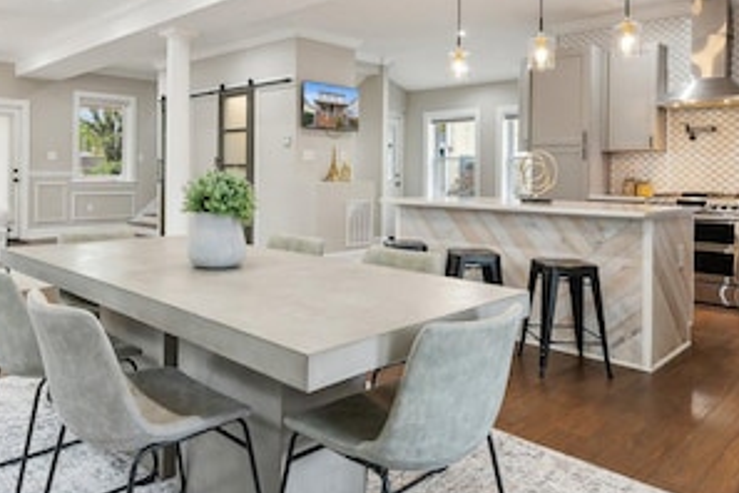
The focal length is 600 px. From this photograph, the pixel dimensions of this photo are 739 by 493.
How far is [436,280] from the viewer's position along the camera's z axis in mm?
2193

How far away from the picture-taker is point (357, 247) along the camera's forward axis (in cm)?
788

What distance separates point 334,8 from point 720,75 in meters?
3.62

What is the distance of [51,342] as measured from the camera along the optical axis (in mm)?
1491

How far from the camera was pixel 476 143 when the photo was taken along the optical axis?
10.1 m

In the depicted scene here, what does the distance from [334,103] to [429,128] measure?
12.0ft

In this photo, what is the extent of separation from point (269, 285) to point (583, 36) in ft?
18.2

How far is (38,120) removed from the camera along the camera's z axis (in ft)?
29.4

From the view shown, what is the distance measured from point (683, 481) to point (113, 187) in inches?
371

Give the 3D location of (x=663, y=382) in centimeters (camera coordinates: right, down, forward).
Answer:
(161, 71, 362)

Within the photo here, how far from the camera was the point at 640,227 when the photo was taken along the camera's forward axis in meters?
3.75

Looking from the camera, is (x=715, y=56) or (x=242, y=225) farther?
(x=715, y=56)

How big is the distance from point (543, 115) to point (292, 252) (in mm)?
4289

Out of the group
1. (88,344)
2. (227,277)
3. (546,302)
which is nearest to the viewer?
(88,344)

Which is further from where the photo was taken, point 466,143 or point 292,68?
point 466,143

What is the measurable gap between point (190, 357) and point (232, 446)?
1.18 feet

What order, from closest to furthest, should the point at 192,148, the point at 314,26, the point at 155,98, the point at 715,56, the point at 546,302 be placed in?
the point at 546,302 < the point at 715,56 < the point at 314,26 < the point at 192,148 < the point at 155,98

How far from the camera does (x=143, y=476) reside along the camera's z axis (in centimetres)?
231

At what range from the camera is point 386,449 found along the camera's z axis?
1486 mm

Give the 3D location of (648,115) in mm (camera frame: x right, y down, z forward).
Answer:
(2615, -1288, 5845)

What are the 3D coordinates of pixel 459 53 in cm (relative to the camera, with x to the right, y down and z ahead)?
(70, -157, 475)

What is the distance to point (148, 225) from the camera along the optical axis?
9258 mm

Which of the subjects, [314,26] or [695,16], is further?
[314,26]
